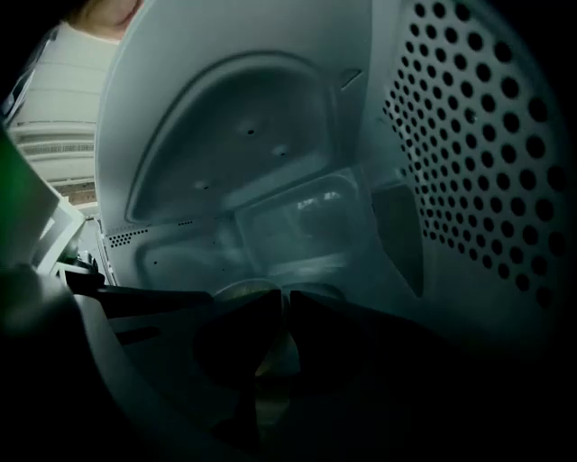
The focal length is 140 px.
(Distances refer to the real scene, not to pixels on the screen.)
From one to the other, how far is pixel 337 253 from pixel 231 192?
230 mm

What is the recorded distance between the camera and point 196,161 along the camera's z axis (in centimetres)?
12.2

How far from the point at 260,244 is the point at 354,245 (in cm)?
20.9

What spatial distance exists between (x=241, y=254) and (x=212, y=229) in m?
0.092

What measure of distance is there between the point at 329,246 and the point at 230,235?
226 millimetres

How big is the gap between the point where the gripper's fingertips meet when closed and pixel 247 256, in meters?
0.241

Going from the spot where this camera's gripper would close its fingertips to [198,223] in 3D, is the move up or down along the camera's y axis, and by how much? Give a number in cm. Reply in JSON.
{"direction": "up", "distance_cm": 6.0}

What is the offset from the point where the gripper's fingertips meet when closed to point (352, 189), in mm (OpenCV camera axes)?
(124, -121, 120)

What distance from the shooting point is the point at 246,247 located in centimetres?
33.0

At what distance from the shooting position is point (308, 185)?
25.5 cm

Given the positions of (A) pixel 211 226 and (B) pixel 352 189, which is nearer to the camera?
(B) pixel 352 189

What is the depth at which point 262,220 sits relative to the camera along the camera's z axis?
30.7 cm

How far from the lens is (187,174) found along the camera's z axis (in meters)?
0.133

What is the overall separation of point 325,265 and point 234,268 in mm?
205

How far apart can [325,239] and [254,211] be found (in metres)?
0.170

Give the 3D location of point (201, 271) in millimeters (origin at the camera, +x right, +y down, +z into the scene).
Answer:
(-167, 86, 232)

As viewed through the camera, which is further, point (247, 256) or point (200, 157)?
point (247, 256)

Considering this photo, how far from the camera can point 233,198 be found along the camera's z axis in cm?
24.2

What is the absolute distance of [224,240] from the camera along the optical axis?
0.298 meters

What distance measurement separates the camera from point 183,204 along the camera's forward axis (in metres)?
0.177

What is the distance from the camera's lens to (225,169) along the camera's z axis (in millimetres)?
158

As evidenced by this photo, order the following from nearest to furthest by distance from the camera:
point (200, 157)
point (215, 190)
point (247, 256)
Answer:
point (200, 157)
point (215, 190)
point (247, 256)

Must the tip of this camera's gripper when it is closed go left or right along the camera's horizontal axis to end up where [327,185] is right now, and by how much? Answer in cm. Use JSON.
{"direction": "right", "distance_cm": 8.2}

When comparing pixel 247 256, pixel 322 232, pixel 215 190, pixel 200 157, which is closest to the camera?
pixel 200 157

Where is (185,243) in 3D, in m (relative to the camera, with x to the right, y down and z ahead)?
(-0.186, 0.029, 0.213)

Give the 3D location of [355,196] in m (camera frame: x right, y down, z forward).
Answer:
(0.122, -0.055, 0.226)
